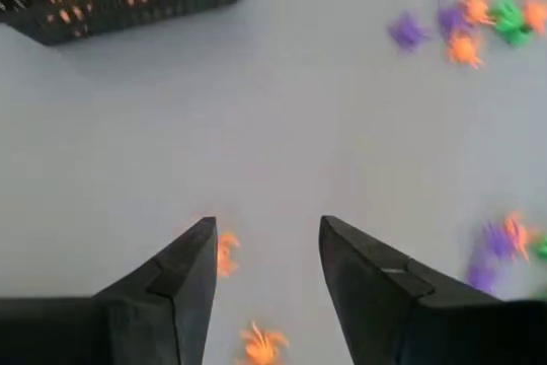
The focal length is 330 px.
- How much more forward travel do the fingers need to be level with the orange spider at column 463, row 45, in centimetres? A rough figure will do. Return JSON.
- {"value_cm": 18}
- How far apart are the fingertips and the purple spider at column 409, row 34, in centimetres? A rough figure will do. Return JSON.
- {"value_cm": 22}
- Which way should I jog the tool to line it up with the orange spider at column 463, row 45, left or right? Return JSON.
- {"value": "right"}
